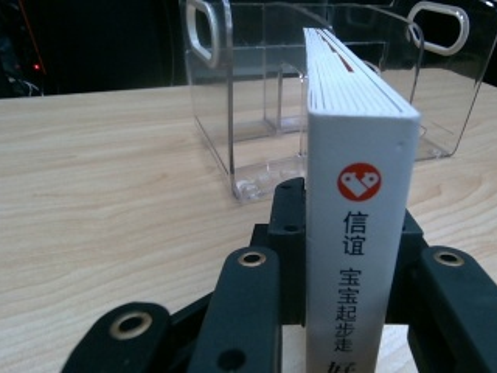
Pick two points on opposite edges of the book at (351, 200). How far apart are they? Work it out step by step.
Real size ~ 1.9 cm
Edges: (307, 200), (406, 200)
Size in the image = 406 - 307 = 99 px
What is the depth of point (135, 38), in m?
1.52
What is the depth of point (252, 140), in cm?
35.9
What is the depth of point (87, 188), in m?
0.27
